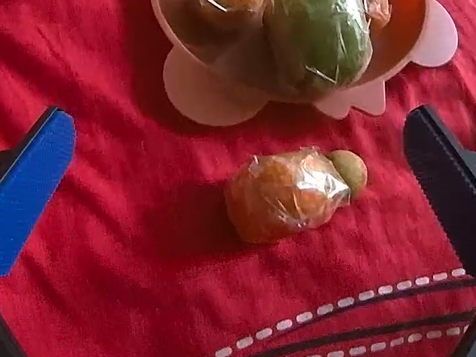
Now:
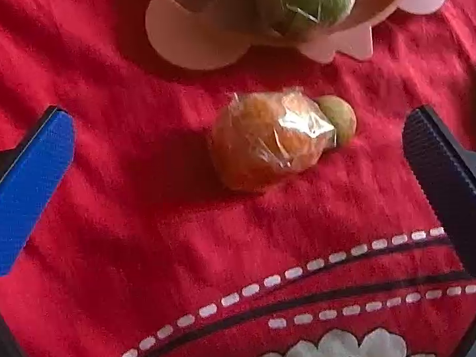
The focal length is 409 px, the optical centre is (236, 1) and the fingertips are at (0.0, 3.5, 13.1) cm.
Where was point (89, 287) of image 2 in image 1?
[109, 330]
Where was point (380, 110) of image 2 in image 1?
[390, 162]
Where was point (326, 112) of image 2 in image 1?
[340, 171]
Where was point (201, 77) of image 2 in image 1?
[219, 132]
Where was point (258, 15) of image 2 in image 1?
[275, 70]
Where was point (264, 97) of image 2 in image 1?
[283, 159]
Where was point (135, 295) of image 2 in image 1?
[153, 339]
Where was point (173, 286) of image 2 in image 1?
[190, 330]
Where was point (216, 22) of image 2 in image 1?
[233, 76]
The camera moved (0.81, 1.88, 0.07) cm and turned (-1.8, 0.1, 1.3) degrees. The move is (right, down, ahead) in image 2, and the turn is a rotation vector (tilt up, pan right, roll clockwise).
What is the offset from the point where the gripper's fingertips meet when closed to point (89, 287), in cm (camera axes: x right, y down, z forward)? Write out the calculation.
Same point in image 1: (109, 330)
Lens distortion: significant, but it mostly cancels in the depth
Without the rotation = (109, 330) rotated by (1.8, -0.1, -1.3) degrees = (118, 312)
Shift in x = 118 - 89 = 29 px
Pixels from centre = 118 - 236 = -118 px
Depth = (focal length · move right - pixels from centre · move ahead) / shift = (409 · 0.81 - (-118) · 0.07) / 29 = (331.29 - (-8.26)) / 29 = 339.55 / 29 = 11.7 cm
Right of the camera ≈ -5.5 cm
Down from the camera ≈ 10.7 cm
Offset = (right, down, depth) - fingertips = (-5.5, 10.7, 11.7) - (0.0, 3.5, 13.1) = (-5.5, 7.2, -1.4) cm
Between the fingers? no
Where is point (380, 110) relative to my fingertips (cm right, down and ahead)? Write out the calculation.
Same point in image 1: (390, 162)
Lens distortion: too large to triangulate
Depth by eye ≈ 17.5 cm
Right of the camera ≈ 6.6 cm
Down from the camera ≈ 5.0 cm
Offset = (right, down, depth) - fingertips = (6.6, 5.0, 17.5) - (0.0, 3.5, 13.1) = (6.6, 1.5, 4.4) cm
Between the fingers? no
